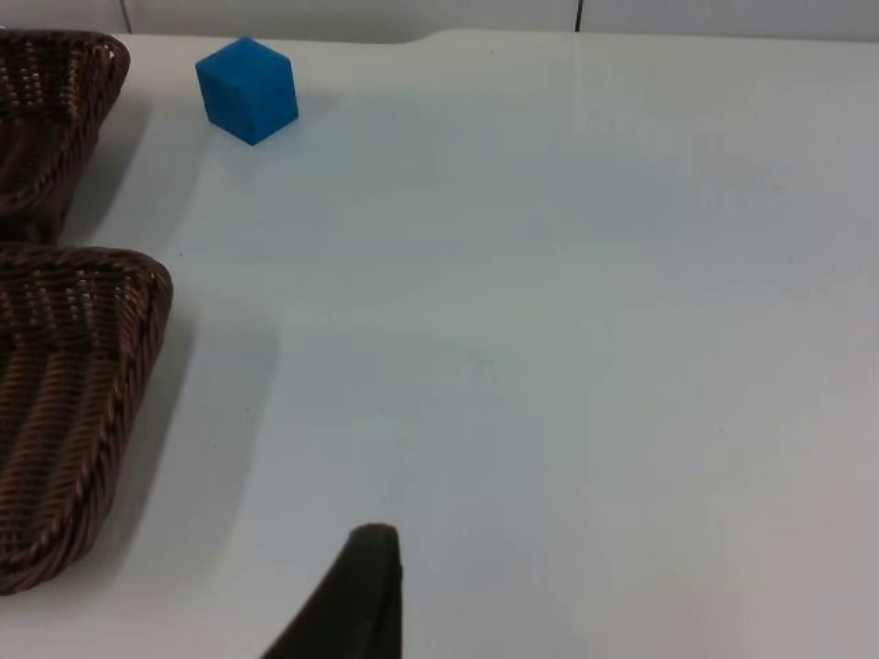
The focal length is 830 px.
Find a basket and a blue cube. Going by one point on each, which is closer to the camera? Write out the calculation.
Basket: at (84, 312), depth: about 47.0 cm
Blue cube: at (245, 81), depth: about 59.2 cm
Depths: 47.0 < 59.2
Answer: basket
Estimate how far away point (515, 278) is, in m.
0.540
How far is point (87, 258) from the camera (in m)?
0.456
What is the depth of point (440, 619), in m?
0.394
